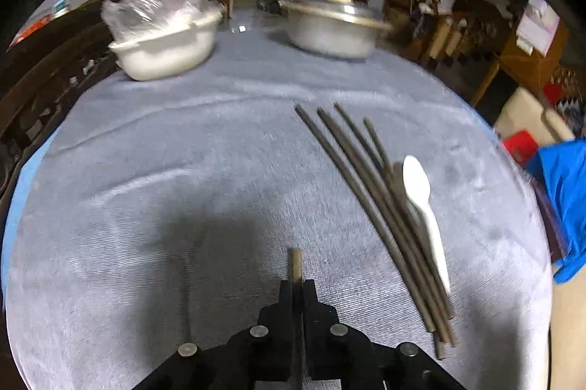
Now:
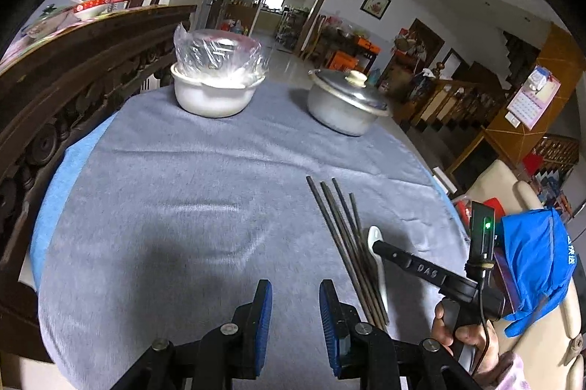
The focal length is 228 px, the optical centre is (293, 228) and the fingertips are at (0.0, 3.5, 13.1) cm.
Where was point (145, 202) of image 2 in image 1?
[80, 197]
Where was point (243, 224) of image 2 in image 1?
[196, 191]
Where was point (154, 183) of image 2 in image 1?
[90, 172]
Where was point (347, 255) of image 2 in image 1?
[375, 205]
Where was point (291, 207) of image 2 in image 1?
[273, 149]
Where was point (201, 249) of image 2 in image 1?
[141, 239]
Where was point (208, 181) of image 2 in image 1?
[151, 147]
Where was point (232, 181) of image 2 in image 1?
[184, 137]
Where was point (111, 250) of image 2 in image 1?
[51, 268]
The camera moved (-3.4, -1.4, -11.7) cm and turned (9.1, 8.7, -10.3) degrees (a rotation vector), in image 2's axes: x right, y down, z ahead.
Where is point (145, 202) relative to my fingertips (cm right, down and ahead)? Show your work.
Same point in image 1: (80, 197)
Lens distortion: too large to triangulate
Depth ≈ 23.3 cm
Right of the camera ≈ -17.9 cm
Down from the camera ≈ -3.2 cm
From the fingertips = (right, down, depth) - fingertips = (-17.9, -3.2, 23.3) - (0.0, 3.5, 13.1) = (-17.9, -6.7, 10.2) cm
Would closing now pinch that exact spot? no
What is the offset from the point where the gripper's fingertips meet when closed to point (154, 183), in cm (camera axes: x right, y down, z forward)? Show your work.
Same point in image 1: (90, 172)
Lens distortion: too large to triangulate
Depth ≈ 25.1 cm
Right of the camera ≈ -18.0 cm
Down from the camera ≈ -5.8 cm
From the fingertips = (right, down, depth) - fingertips = (-18.0, -5.8, 25.1) - (0.0, 3.5, 13.1) = (-18.0, -9.3, 12.0) cm
Would closing now pinch that exact spot? no
